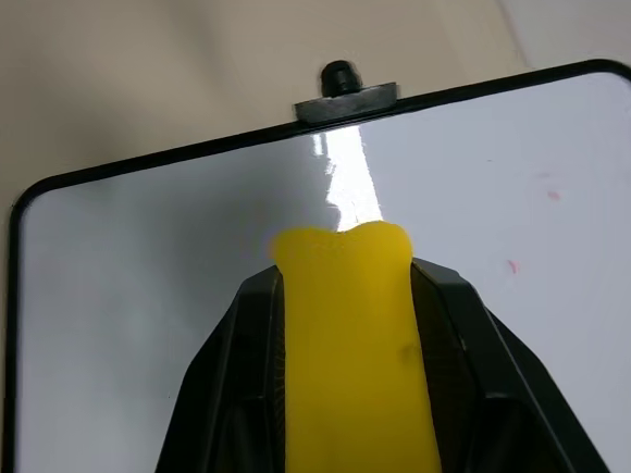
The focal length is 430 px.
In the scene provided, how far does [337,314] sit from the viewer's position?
0.091 meters

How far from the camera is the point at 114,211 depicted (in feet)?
0.400

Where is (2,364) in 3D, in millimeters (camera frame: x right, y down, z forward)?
(-86, 35, 114)

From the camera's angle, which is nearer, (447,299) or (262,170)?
(447,299)

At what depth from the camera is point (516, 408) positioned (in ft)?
0.199

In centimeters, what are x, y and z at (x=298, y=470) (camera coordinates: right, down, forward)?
(-0.3, 4.2, 7.6)

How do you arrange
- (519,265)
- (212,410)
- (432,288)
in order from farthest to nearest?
(519,265), (432,288), (212,410)

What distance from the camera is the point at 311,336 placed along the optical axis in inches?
3.49

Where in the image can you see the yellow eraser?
(353, 339)

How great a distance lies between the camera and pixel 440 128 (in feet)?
0.414

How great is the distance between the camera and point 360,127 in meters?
0.126

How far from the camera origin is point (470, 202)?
12.0 cm

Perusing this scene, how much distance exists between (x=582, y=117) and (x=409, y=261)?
7.6cm

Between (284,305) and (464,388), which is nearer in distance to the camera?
(464,388)

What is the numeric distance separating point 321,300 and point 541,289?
6.2cm

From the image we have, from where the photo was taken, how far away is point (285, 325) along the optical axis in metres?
0.089

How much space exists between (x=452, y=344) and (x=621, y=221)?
81mm

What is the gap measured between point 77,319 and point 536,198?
13.1 cm
